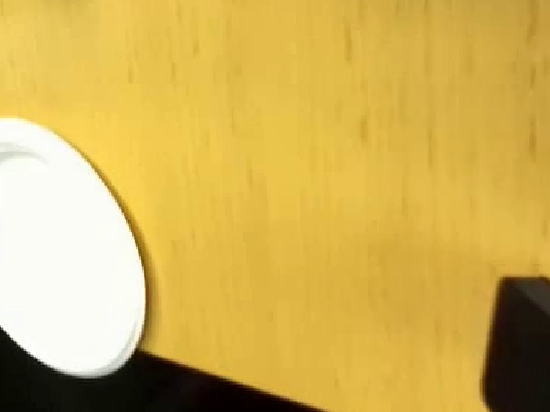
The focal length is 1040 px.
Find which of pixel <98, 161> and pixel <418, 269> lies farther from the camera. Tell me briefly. Probably pixel <98, 161>.
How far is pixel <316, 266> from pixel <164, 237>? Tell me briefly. Somewhere around 10.4 centimetres.
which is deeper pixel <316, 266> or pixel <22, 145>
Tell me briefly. Pixel <22, 145> lies farther out.
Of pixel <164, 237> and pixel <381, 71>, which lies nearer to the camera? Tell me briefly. Pixel <381, 71>, I think.
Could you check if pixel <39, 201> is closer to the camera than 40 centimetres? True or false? False.
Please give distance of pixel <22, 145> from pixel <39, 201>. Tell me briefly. 4.3 centimetres or so.
